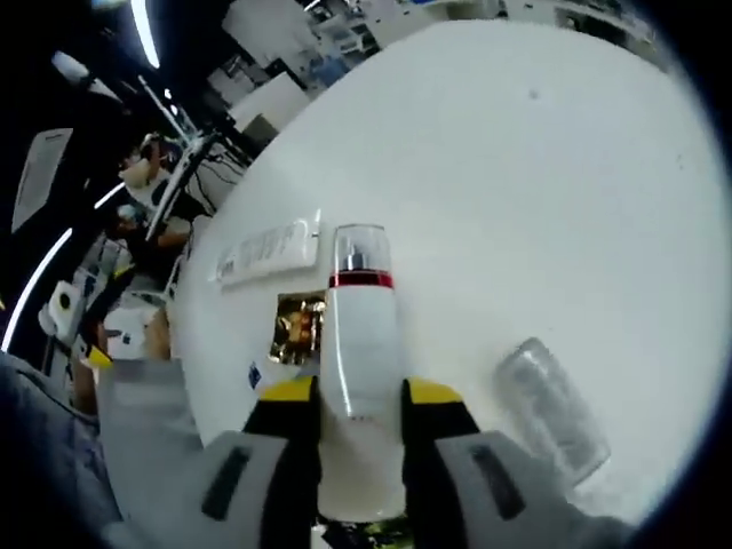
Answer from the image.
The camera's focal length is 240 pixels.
<question>Give me the range from the camera to point 336,442. (Unit: centimeters) Tell me briefly.</question>
<answer>Close to 8 centimetres.</answer>
<question>Please tell me whether point 518,192 or point 217,112 is farther from the camera. Answer in a sentence.</question>
<answer>Point 217,112, it's more distant.</answer>
<question>please estimate depth for point 368,127
(Unit: centimeters) Answer in a sentence.</question>
<answer>Point 368,127 sits about 27 centimetres away.</answer>
<question>When you look at this picture and think about how far things are from the camera, which would you say is nearer, point 382,76 or point 518,182? Answer in a sentence.</question>
<answer>Point 518,182 is closer to the camera.</answer>
<question>Range to point 352,205 (centimeters)? Answer in a sentence.</question>
<answer>Point 352,205 sits about 22 centimetres away.</answer>
